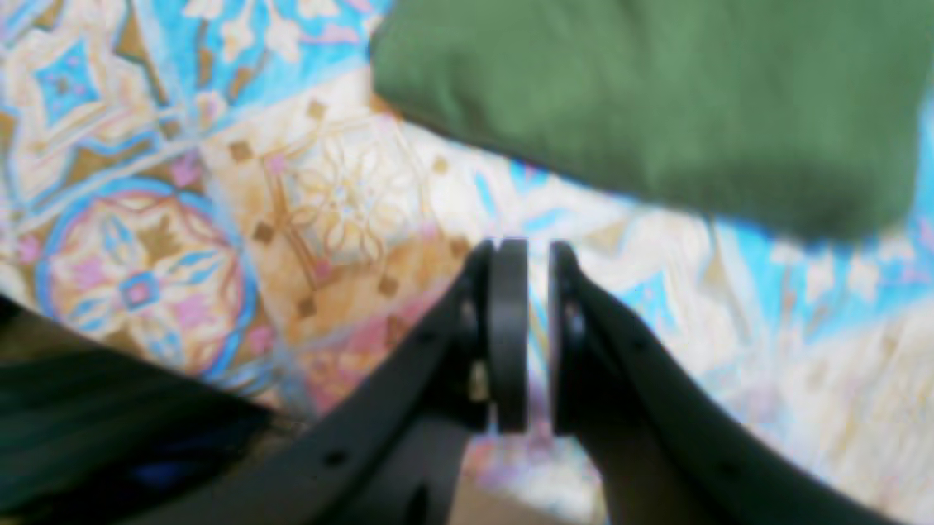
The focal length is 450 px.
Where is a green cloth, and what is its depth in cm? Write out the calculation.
Pixel: (717, 106)
Opposite edges: (412, 119), (917, 119)
Span in pixels = 917 − 412 = 505 px
Actual span ≈ 19.6 cm
Distance from the camera = focal length × actual span ÷ span in pixels = 450 × 19.6 ÷ 505 = 17.5 cm
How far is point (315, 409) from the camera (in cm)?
17.5
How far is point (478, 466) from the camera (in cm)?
18.0
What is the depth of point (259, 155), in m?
0.169
